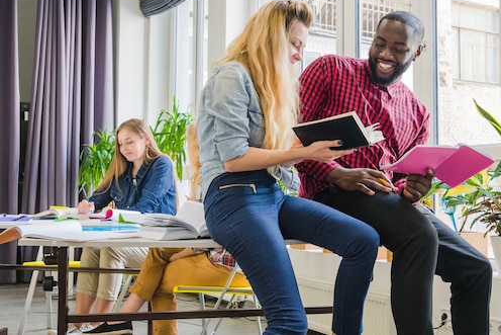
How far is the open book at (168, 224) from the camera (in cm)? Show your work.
Edge pixels: (118, 221), (203, 210)
Real span: about 25.9 cm
Apparent span = sqrt((203 - 118)^2 + (221 - 210)^2) = 86 px
Focal length: about 690 px
Distance = focal length * real span / apparent span = 690 * 25.9 / 86 = 207.8 cm
